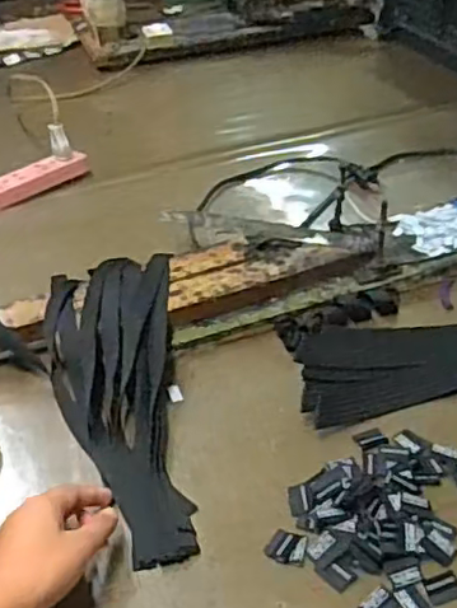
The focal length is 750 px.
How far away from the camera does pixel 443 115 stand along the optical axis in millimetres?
1067

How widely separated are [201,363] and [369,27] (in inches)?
37.14

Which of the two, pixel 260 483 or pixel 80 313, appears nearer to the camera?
pixel 260 483

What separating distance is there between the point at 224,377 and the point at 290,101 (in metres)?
0.731

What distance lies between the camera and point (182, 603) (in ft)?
1.629

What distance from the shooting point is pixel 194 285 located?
2.306ft

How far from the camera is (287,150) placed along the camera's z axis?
0.996 m

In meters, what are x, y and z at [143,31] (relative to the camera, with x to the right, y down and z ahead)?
(-0.144, -0.459, 1.289)

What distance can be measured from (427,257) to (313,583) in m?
0.393

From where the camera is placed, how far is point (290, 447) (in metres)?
0.594

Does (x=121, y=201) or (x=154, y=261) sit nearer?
(x=154, y=261)

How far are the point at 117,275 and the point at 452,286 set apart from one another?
33.7 cm

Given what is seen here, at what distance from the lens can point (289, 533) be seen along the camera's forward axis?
0.536 metres

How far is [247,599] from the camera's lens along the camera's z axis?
49.8cm

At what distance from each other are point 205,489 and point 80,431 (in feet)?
0.375

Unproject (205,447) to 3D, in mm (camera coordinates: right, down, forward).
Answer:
(-18, 116, 599)

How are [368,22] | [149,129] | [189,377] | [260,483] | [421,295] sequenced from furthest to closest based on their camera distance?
[368,22] > [149,129] > [421,295] > [189,377] > [260,483]

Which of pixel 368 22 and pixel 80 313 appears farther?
pixel 368 22

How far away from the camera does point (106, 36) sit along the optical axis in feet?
4.212

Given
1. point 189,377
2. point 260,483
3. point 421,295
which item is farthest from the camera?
point 421,295

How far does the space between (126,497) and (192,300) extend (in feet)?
0.658

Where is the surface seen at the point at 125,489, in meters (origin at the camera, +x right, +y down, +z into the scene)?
(-0.079, 0.141, 0.565)

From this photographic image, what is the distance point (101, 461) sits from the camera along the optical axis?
58.4 cm
